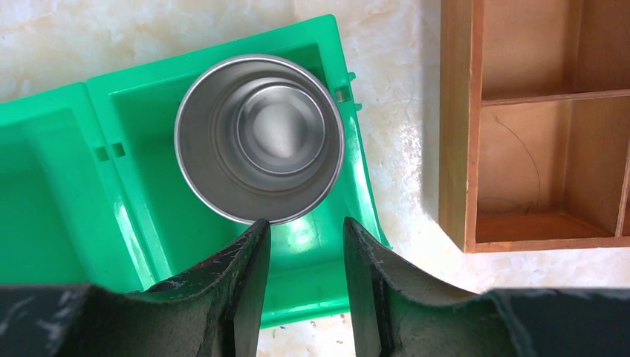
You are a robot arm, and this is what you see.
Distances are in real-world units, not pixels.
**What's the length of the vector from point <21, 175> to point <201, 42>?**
Close to 15.9 cm.

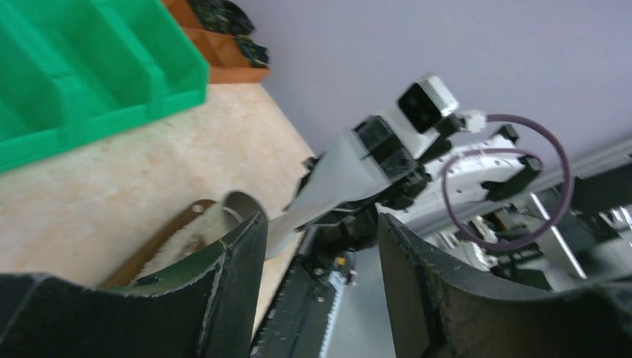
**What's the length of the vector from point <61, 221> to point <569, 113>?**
Close to 94.3 cm.

